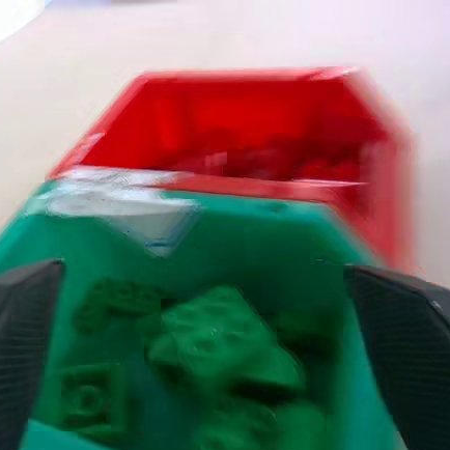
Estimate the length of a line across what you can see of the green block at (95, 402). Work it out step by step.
Physical size ≈ 2.8 cm
Edge pixels: (62, 402), (125, 402)
Apparent size = 125 − 62 = 63 px
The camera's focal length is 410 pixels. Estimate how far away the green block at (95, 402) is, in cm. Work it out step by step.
Distance = focal length × physical size ÷ apparent size = 410 × 2.8 ÷ 63 = 18.2 cm
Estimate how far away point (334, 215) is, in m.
0.160
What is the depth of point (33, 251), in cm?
19.9
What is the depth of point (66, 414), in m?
0.176
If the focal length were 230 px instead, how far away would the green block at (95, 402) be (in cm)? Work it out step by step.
Distance = focal length × physical size ÷ apparent size = 230 × 2.8 ÷ 63 = 10.2 cm
